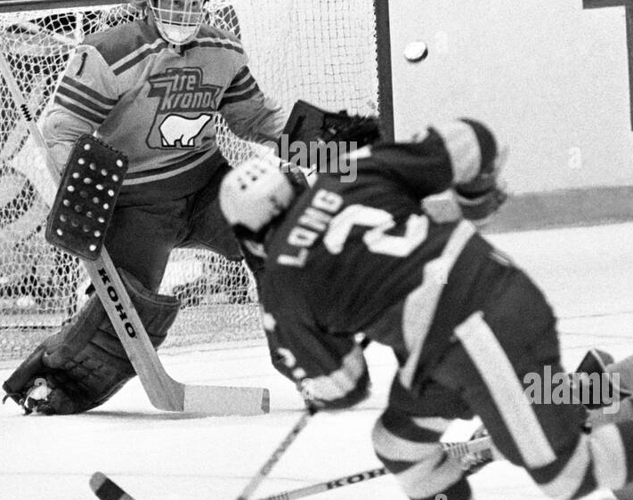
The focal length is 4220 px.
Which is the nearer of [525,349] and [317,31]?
[525,349]

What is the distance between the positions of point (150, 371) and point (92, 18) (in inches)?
99.6

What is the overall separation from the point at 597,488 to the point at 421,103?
28.1ft

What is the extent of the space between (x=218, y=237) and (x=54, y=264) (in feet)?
6.61

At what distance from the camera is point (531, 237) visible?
48.7 feet

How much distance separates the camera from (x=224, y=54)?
1027 cm

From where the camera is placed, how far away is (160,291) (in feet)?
42.0

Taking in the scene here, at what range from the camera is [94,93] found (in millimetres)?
10073

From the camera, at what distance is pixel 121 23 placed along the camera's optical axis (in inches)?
460

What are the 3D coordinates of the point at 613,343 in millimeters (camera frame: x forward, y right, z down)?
(10833, 762, 241)

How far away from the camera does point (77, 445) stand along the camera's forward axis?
9.36m

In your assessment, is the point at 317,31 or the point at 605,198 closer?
the point at 317,31

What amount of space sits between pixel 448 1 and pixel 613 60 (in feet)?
2.09

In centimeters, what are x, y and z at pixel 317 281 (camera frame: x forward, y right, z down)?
(640, 0, 5)

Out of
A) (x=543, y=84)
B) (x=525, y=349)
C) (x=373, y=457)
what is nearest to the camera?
(x=525, y=349)

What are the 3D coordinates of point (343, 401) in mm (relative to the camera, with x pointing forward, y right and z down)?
(6488, 41, 233)

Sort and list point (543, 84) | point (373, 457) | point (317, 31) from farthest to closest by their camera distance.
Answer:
point (543, 84) → point (317, 31) → point (373, 457)

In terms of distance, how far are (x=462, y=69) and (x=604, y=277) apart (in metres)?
2.07

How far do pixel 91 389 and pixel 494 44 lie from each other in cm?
512

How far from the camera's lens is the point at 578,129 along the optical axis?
594 inches

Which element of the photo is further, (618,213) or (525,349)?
(618,213)

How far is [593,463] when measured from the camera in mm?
6337

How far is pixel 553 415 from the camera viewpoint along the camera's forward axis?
247 inches
